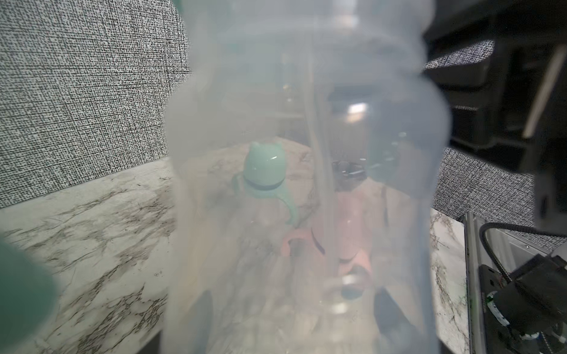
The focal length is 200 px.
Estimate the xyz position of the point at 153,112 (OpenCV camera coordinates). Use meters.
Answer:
(-0.311, -0.145, 0.501)

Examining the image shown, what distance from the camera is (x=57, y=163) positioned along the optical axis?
0.397m

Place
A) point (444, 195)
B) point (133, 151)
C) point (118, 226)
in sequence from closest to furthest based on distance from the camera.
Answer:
1. point (118, 226)
2. point (133, 151)
3. point (444, 195)

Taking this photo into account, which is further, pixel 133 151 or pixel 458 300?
pixel 133 151

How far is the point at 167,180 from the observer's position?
1.466 feet

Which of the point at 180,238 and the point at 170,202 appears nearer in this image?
the point at 180,238

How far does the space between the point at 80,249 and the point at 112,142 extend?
0.240m

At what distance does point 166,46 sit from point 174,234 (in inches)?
15.54

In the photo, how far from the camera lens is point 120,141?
46.7 centimetres

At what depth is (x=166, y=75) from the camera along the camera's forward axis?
496 mm

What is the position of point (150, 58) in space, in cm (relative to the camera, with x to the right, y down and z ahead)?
(-29.1, -24.2, 46.0)

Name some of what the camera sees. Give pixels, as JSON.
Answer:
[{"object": "clear bottle", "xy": [296, 152]}]

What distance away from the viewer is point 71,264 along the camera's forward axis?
28.7 cm

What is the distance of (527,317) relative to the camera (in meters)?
0.294

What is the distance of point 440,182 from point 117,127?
32.68 inches

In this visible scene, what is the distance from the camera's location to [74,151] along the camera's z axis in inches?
16.30

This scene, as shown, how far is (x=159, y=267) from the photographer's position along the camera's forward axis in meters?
0.302

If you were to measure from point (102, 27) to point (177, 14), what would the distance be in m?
0.145
